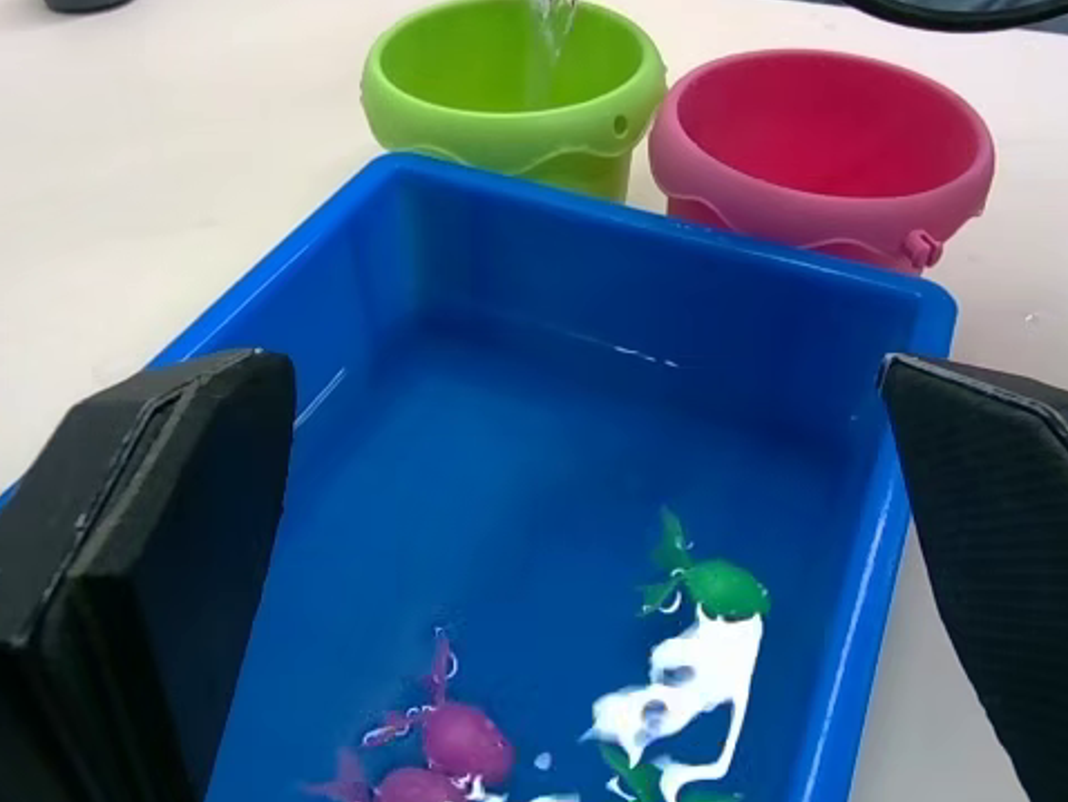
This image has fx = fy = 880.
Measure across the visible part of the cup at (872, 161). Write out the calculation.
Physical size ≈ 11.4 cm
Edge pixels: (660, 112), (988, 189)
Size in pixels = √((988 - 660)² + (189 - 112)²) = 337 px
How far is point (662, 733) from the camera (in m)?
0.23
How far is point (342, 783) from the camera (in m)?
0.22
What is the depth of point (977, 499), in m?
0.08
